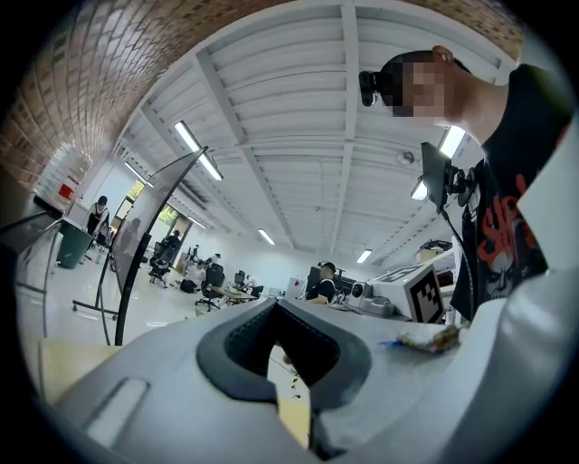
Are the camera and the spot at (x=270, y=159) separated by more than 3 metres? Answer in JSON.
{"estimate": false}
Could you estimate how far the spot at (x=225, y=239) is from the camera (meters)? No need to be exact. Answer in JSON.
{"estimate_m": 4.8}
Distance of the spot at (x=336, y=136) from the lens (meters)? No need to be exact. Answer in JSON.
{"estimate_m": 1.4}
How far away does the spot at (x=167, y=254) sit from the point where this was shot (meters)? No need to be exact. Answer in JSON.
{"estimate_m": 3.1}
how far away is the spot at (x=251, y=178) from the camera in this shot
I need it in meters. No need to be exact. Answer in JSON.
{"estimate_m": 2.7}
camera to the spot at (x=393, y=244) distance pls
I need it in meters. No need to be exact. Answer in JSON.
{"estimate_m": 3.3}
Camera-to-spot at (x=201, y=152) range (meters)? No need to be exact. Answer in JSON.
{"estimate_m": 0.6}
